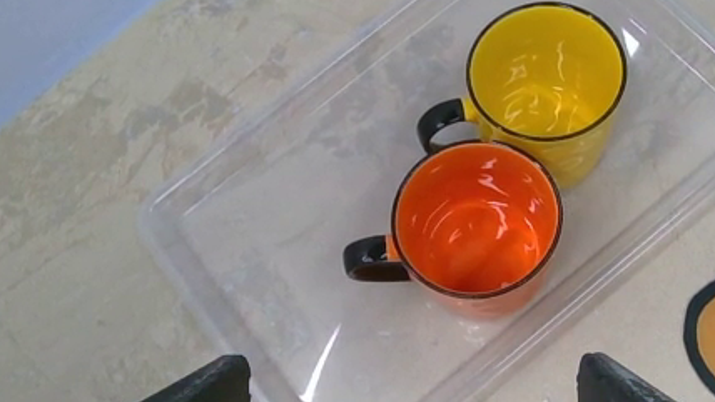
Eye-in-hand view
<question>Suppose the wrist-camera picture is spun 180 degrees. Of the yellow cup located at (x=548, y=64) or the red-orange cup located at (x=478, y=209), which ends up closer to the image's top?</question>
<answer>the red-orange cup</answer>
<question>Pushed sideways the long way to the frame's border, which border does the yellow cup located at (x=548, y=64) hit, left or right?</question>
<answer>left</answer>
